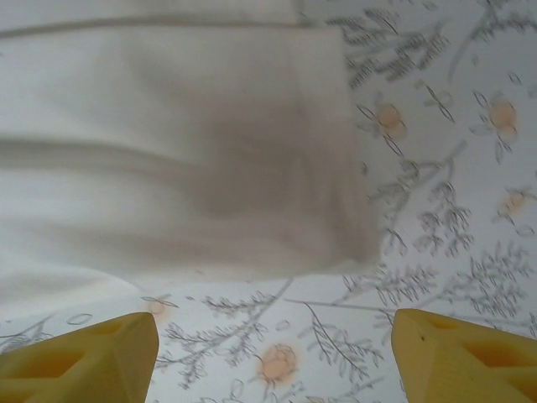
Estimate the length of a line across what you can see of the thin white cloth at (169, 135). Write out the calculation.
Actual span ~ 12.1 cm
Edge pixels: (154, 20), (189, 281)
Apparent span = sqrt((189 - 154)**2 + (281 - 20)**2) = 263 px
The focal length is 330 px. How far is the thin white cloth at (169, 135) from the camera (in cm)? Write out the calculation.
Distance = focal length * actual span / apparent span = 330 * 12.1 / 263 = 15.2 cm
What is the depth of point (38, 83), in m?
0.146
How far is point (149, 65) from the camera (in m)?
0.148
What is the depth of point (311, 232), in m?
0.159
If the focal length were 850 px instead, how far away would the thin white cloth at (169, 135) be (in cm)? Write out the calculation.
Distance = focal length * actual span / apparent span = 850 * 12.1 / 263 = 39.1 cm
